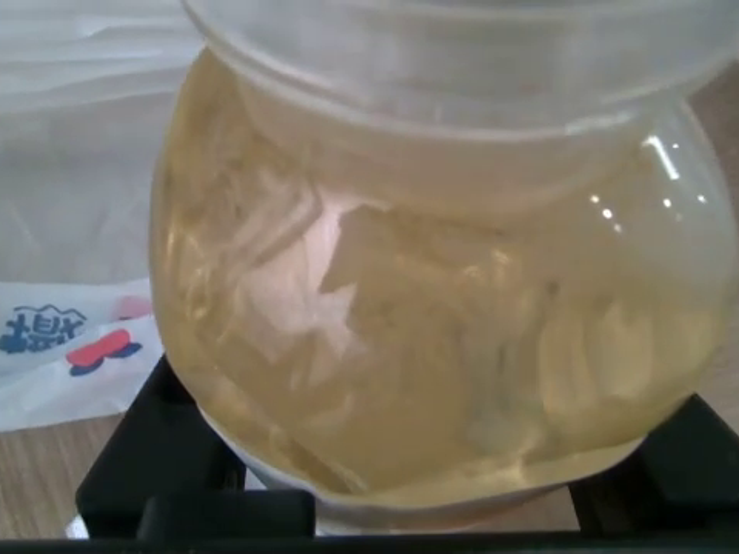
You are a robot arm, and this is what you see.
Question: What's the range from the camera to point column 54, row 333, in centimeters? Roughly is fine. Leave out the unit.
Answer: 24

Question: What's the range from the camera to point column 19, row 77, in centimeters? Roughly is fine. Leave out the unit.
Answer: 24

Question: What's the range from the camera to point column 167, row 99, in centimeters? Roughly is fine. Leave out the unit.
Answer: 29

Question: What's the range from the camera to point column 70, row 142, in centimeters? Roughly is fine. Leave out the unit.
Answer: 27

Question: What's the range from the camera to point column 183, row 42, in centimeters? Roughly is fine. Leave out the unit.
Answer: 30

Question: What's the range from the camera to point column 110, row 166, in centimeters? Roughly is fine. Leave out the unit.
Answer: 30

